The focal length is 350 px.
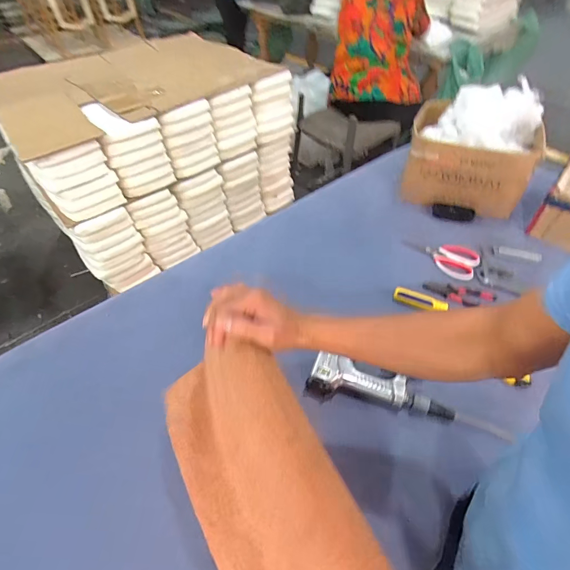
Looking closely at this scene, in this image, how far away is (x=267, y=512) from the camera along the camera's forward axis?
34.9cm

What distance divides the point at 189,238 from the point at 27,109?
0.81 m

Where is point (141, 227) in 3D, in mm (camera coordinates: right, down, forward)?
(-619, -248, 1498)

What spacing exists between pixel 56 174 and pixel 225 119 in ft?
2.28

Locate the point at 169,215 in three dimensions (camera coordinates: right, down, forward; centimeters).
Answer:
(-52.3, -31.2, 156.2)

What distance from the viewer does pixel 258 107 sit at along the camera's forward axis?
1569 millimetres

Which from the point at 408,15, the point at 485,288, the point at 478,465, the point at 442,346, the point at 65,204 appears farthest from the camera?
the point at 408,15

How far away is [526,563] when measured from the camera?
10.90 inches

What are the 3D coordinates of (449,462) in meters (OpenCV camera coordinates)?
(0.269, 0.290, 0.567)

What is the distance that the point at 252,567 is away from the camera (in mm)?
389

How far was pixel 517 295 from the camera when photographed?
2.520ft

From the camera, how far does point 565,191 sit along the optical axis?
0.83 metres

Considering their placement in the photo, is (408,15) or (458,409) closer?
(458,409)

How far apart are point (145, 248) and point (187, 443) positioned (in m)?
1.24

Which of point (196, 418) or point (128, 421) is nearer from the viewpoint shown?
point (196, 418)

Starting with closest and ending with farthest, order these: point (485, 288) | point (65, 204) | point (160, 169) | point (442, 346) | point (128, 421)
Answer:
point (442, 346), point (128, 421), point (485, 288), point (65, 204), point (160, 169)

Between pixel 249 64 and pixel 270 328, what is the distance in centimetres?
164.6

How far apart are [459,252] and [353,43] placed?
151.6cm

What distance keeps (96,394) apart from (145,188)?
975mm

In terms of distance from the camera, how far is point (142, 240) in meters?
1.53

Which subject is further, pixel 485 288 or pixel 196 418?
pixel 485 288

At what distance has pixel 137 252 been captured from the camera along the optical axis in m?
1.55

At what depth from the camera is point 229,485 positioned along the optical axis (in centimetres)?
43.4
